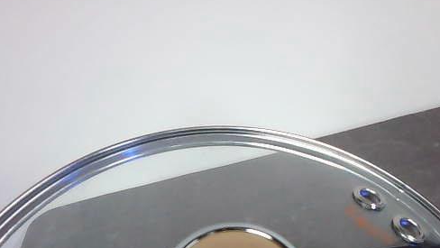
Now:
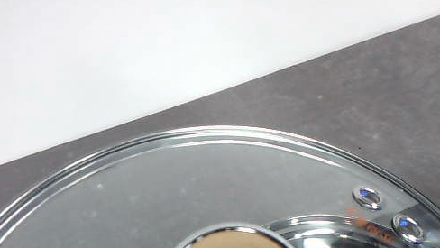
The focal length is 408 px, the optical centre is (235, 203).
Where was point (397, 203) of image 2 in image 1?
moved
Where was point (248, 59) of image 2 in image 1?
[366, 106]
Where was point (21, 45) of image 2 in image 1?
[176, 84]
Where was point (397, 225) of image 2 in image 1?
moved
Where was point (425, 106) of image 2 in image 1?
out of view
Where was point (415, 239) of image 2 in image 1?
moved
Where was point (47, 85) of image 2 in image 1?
[190, 117]
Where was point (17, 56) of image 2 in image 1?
[172, 93]
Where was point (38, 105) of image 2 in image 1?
hidden
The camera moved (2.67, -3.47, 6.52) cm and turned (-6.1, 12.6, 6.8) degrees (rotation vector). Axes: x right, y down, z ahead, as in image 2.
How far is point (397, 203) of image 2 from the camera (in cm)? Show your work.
Match in image 1: it moved, so can't triangulate
Depth by eye ≈ 18.1 cm
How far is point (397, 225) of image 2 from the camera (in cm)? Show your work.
Match in image 1: it moved, so can't triangulate
Depth by eye ≈ 17.5 cm
